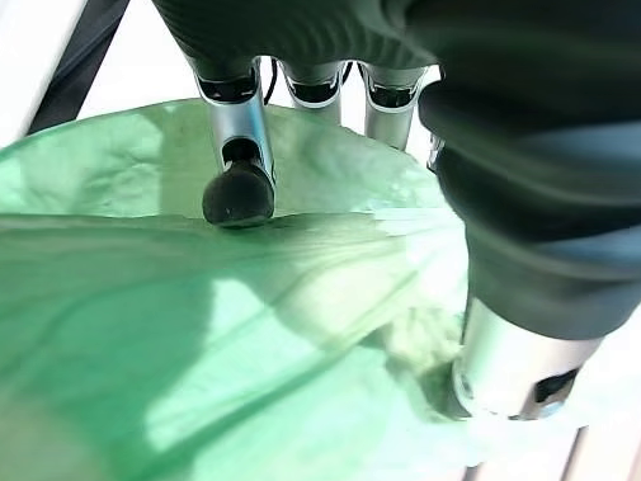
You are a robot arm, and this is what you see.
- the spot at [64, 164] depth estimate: 13.9cm
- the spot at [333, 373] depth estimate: 10.0cm
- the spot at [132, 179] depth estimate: 14.4cm
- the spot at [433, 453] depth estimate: 9.9cm
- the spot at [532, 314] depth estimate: 6.5cm
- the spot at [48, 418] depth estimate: 9.8cm
